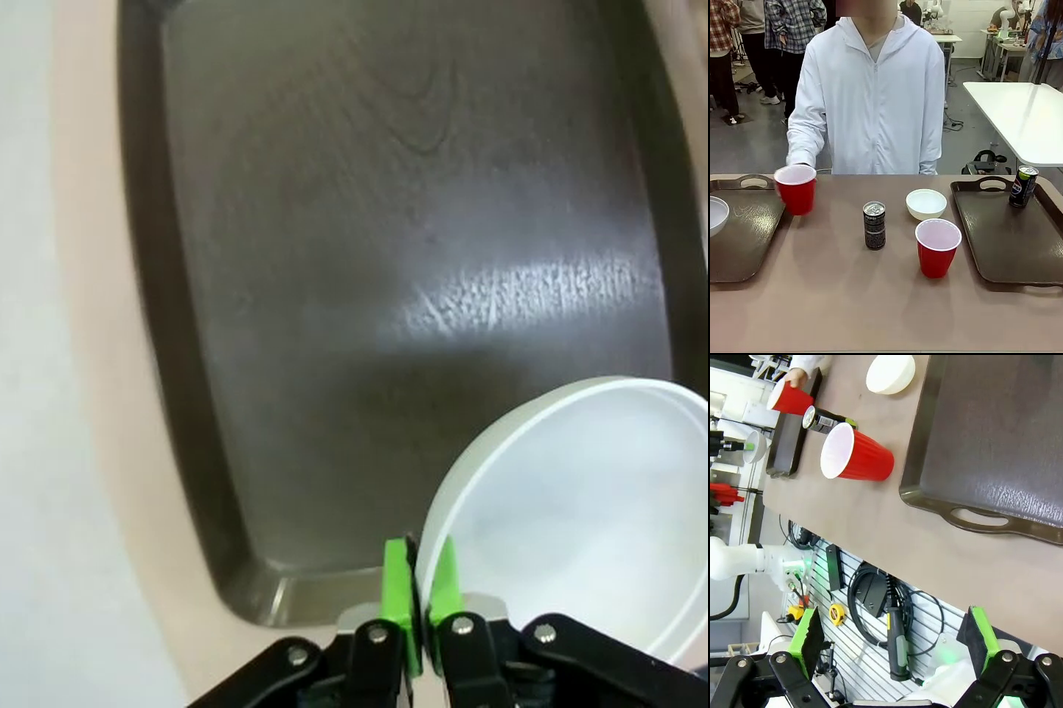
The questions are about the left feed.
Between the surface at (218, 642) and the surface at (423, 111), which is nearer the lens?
the surface at (423, 111)
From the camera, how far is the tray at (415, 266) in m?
around 0.257 m
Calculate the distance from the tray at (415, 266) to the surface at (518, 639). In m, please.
around 0.195 m
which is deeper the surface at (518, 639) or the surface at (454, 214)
the surface at (454, 214)
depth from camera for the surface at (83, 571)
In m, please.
around 0.286 m
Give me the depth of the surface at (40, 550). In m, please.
around 0.284 m
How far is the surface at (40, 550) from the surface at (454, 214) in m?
around 0.316 m
